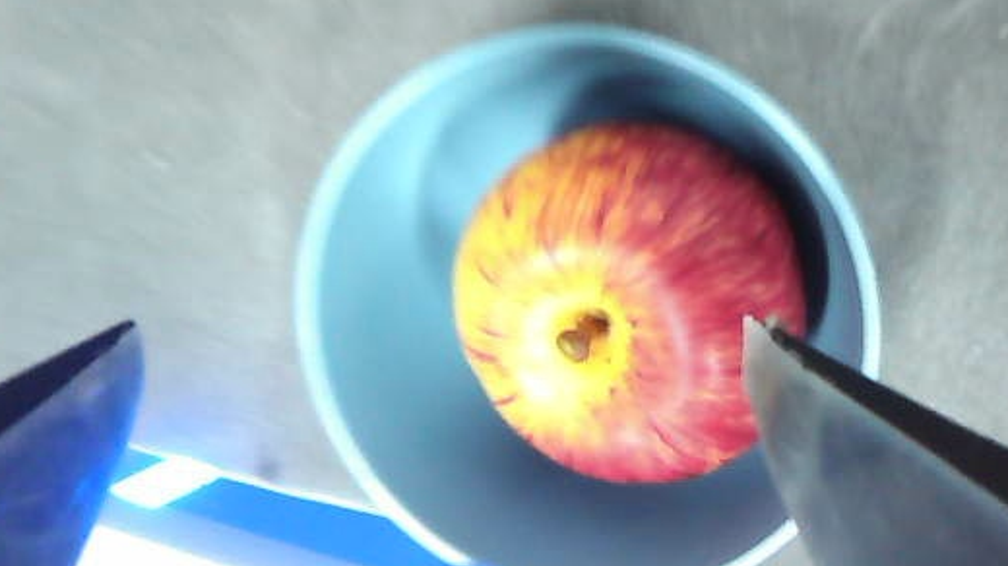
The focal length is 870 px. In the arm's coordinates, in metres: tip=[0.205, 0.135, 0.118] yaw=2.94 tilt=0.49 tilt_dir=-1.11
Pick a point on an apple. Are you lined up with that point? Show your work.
Apple: pixel (619, 256)
Going straight down, the gripper lands at: (519, 306)
Error right in the picture ≈ 0.020 m
Error up in the picture ≈ 0.011 m
Picture right, in the arm's axes = (cos(yaw), sin(yaw)) = (cos(2.94), sin(2.94)) = (-0.980, 0.200)
Picture up, in the arm's axes = (-sin(yaw), cos(yaw)) = (-0.200, -0.980)
Move = error right × picture right + error up × picture up = 0.020 × (-0.980, 0.200) + 0.011 × (-0.200, -0.980) = (-0.022, -0.007) m
New position = tip + move = (0.205, 0.135) + (-0.022, -0.007) = (0.183, 0.128) m
Distance to move = √((-0.022)² + (-0.007)²) = 0.023 m
Lined up (within 0.02 m)? 0.023 ≥ 0.02, so no
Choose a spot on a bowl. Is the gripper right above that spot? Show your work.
Bowl: pixel (411, 421)
Going straight down, the gripper lands at: (519, 306)
Error right in the picture ≈ -0.034 m
Error up in the picture ≈ -0.033 m
Picture right, in the arm's axes = (cos(yaw), sin(yaw)) = (cos(2.94), sin(2.94)) = (-0.980, 0.200)
Picture up, in the arm's axes = (-sin(yaw), cos(yaw)) = (-0.200, -0.980)
Move = error right × picture right + error up × picture up = -0.034 × (-0.980, 0.200) + (-0.033) × (-0.200, -0.980) = (0.040, 0.026) m
New position = tip + move = (0.205, 0.135) + (0.040, 0.026) = (0.245, 0.161) m
Distance to move = √(0.040² + 0.026²) = 0.048 m
Lined up (within 0.02 m)? 0.048 ≥ 0.02, so no
